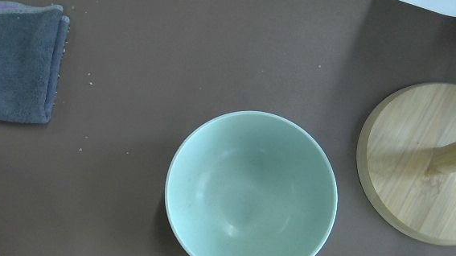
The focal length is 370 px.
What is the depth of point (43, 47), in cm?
36.4
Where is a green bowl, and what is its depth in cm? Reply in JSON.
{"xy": [251, 197], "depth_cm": 33.9}
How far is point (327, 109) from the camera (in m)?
0.359
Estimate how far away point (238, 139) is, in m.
0.323
